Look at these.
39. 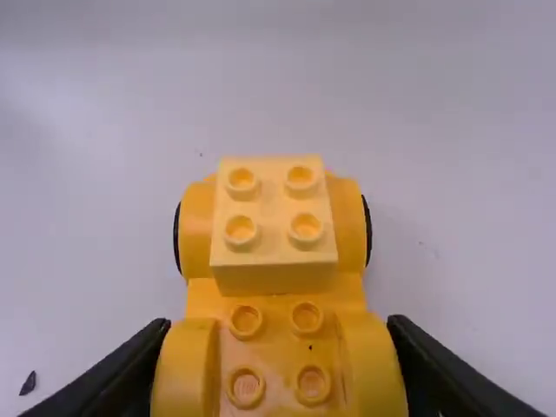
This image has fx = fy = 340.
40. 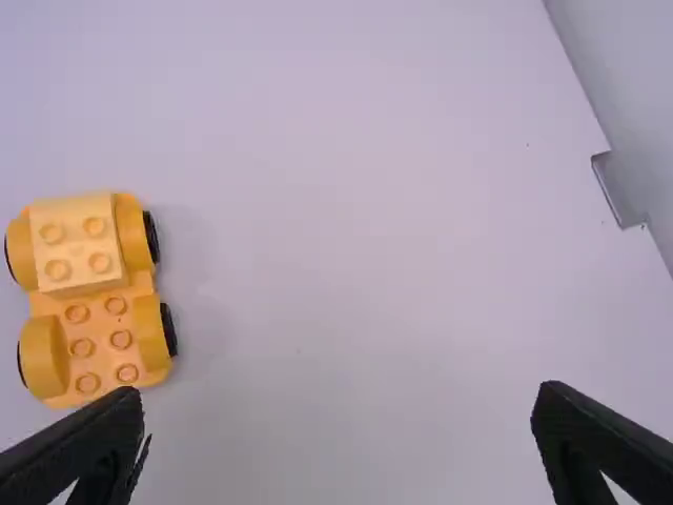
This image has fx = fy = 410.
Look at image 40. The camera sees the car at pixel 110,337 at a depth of 0.19 m.
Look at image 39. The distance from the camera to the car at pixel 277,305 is 0.09 m.
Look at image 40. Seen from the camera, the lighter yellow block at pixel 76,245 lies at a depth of 0.18 m.
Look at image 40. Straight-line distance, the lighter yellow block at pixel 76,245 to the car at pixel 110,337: 0.04 m.
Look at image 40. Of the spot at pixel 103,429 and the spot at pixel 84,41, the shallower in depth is the spot at pixel 103,429.
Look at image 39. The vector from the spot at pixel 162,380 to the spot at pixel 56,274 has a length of 0.08 m.
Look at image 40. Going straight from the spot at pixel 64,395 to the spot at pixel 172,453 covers 0.06 m.
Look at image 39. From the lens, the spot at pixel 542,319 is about 0.11 m away.
